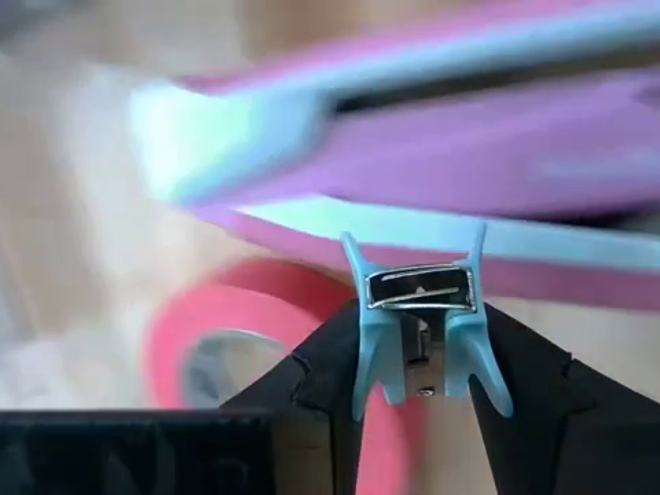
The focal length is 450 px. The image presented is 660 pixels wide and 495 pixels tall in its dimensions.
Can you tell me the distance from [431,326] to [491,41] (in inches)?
2.41

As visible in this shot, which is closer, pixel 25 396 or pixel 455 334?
pixel 455 334

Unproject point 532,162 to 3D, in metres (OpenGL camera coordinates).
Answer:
(0.047, 0.020, -0.099)

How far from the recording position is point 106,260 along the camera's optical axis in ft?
0.755

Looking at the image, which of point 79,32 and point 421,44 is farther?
point 79,32

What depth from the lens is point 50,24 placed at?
0.638 ft

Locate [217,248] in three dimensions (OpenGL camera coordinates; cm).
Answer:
(-4.7, 0.0, -19.4)

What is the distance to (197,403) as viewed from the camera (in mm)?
201

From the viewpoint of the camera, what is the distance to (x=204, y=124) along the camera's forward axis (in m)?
0.128

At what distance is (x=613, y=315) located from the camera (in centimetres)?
12.8

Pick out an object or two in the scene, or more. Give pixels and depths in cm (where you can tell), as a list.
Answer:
- light-blue staple remover (464, 347): 8.3 cm
- pink tape ring (230, 343)

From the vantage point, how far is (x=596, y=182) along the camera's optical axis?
9.5 centimetres

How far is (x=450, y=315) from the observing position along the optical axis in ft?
0.264

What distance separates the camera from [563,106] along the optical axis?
93mm

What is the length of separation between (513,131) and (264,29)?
0.309 feet

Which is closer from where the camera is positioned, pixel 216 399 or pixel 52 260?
pixel 216 399

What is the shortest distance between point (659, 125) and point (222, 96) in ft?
0.344

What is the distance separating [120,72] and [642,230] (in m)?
0.191
